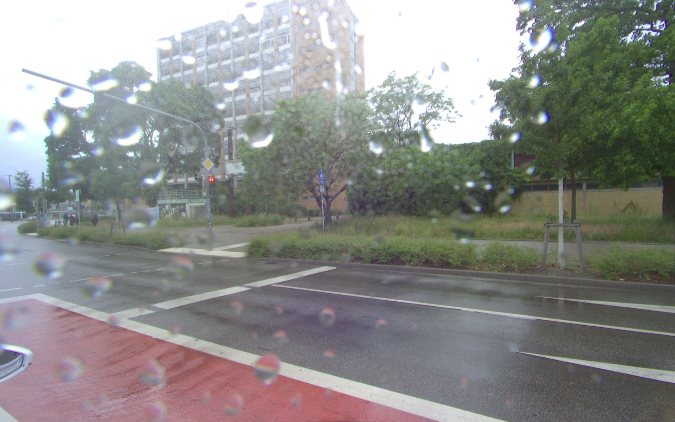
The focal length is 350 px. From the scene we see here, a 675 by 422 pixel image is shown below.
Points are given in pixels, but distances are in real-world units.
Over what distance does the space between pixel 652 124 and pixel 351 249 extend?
9.58 metres

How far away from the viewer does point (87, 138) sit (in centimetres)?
4384

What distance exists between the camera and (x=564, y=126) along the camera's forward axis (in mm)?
7892

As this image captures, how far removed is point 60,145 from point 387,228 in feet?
157

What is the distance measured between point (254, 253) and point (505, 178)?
2017 cm

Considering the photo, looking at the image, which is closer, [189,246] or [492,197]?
[189,246]

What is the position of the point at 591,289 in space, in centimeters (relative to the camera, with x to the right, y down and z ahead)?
(512, 140, 696)

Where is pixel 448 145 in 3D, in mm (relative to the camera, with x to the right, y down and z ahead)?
(8746, -5488, 27214)

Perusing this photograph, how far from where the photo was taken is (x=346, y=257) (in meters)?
10.6

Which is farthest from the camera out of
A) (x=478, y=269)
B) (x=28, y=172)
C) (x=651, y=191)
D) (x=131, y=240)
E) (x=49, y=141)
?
(x=49, y=141)

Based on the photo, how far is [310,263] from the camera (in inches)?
428

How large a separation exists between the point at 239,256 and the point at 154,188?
33.0m

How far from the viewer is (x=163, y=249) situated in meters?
16.0

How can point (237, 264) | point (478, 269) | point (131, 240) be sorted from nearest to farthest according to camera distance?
point (478, 269) → point (237, 264) → point (131, 240)

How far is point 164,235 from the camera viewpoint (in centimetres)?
1704

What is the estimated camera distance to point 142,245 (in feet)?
57.4

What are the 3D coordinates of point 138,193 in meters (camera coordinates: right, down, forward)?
(-23.51, -2.67, 40.63)

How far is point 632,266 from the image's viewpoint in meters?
7.23

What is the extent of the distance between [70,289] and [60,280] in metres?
1.62

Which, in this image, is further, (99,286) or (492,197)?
(492,197)

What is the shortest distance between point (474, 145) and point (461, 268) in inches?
763

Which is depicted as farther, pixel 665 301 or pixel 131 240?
pixel 131 240

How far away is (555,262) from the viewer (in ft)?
28.1
